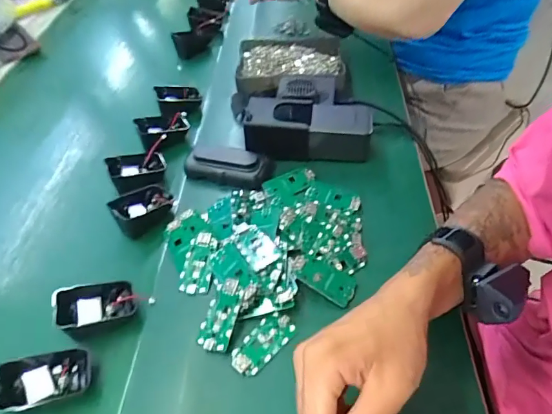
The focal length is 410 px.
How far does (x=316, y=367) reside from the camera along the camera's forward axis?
249 millimetres

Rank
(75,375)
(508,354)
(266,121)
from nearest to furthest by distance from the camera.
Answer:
(75,375), (508,354), (266,121)

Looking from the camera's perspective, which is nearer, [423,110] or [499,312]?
[499,312]

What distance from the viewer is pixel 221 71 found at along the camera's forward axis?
0.844 metres

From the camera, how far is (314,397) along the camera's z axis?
0.245m

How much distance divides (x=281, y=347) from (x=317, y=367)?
12.5 centimetres

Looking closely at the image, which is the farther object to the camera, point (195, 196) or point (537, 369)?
point (195, 196)

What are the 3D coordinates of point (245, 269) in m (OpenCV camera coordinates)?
(-0.030, 0.060, 0.399)

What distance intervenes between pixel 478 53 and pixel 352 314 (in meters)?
0.659

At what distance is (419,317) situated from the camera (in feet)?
0.898

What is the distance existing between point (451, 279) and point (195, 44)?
0.632 meters

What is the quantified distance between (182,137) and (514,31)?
62.3cm

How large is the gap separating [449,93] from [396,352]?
2.046ft

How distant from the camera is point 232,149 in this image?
20.47 inches

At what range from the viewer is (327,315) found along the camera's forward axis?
388mm

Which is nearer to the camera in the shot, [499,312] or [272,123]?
[499,312]

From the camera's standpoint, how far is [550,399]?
0.365 metres

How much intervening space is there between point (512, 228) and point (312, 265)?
0.613ft

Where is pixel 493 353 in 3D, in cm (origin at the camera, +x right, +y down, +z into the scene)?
(23.2, 15.6, 43.5)

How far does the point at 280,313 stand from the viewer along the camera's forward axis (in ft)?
1.278

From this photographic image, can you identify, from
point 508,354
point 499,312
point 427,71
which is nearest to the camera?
point 499,312

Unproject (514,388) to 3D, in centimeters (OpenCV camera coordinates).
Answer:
(22.5, 17.1, 38.4)

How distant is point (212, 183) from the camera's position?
20.42 inches
